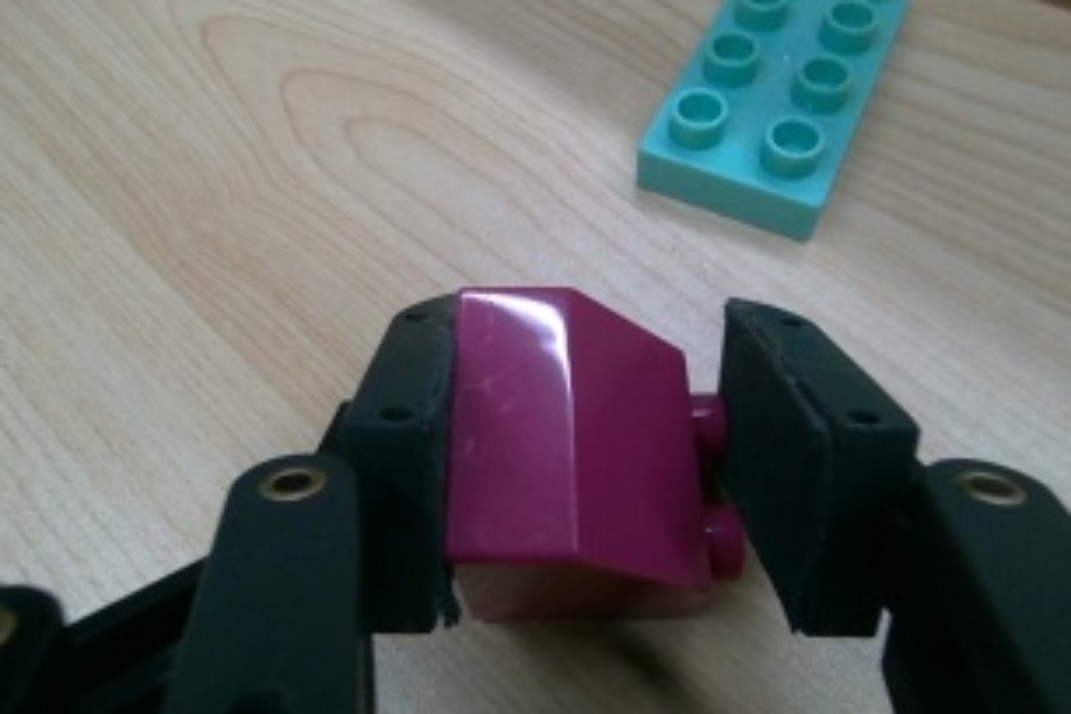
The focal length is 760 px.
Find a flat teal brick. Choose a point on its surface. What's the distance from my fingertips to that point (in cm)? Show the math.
Where the fingertips would meet: pixel (593, 380), depth ≈ 11.2 cm
Flat teal brick: pixel (778, 82), depth ≈ 13.3 cm
Forward = object depth - fingertip depth = 13.3 - 11.2 = 2.1 cm
Right of the fingertips ≈ 3.4 cm
Down from the fingertips ≈ -5.1 cm
Distance = √(forward² + right² + down²) = √(2.1² + 3.4² + (-5.1)²) = 6.5 cm
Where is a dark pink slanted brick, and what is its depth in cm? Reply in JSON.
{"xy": [565, 442], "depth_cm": 7.3}
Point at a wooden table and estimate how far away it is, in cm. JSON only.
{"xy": [57, 180], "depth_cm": 14.9}
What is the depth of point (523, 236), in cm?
13.3
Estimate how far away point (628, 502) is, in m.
0.075
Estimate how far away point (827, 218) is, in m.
0.130
